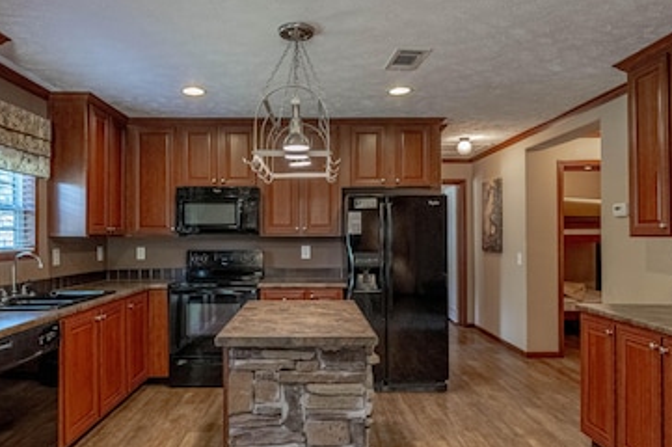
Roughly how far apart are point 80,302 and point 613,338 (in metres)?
3.14

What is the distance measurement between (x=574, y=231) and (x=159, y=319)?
5.17 m

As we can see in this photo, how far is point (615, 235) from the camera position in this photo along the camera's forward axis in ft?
13.5

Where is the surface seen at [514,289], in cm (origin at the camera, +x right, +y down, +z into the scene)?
(194, 73, 594)

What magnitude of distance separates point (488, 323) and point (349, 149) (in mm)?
3185

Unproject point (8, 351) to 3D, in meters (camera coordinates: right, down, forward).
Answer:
(-1.52, 0.59, 2.39)

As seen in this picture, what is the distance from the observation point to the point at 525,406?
13.5ft

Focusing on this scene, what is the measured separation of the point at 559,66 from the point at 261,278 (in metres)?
3.02

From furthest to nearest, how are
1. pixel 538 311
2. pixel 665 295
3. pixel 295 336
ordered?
pixel 538 311, pixel 665 295, pixel 295 336

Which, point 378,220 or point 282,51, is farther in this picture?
point 378,220

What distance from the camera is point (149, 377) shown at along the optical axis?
4.53 metres

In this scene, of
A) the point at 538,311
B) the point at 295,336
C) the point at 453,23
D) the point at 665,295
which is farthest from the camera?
the point at 538,311

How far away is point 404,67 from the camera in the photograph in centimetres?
347

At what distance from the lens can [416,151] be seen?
502 cm

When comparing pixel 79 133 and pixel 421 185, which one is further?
pixel 421 185

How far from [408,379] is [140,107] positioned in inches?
127

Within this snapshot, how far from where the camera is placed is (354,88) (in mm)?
3931

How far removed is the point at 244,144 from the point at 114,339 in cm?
212

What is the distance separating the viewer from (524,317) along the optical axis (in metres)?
5.70

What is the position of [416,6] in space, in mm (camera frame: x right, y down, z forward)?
(370, -1017, 2573)

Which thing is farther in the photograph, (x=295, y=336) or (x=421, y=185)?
(x=421, y=185)

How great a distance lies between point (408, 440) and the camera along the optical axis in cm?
340

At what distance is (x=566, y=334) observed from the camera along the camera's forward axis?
689cm
